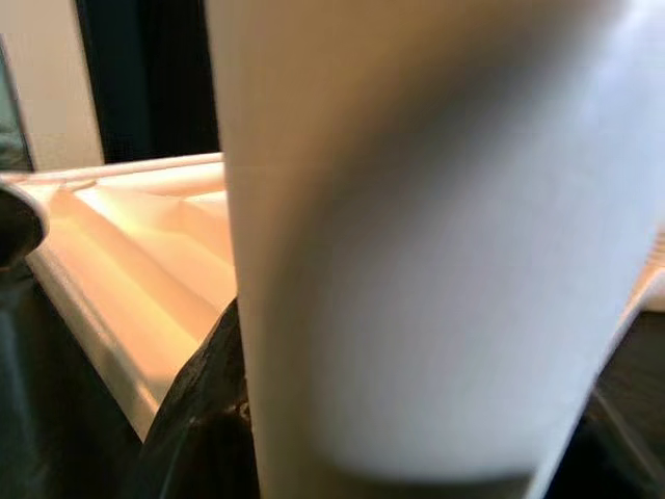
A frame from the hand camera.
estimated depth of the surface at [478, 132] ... 2 in
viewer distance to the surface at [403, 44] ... 2 in
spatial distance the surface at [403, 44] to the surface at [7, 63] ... 42 in
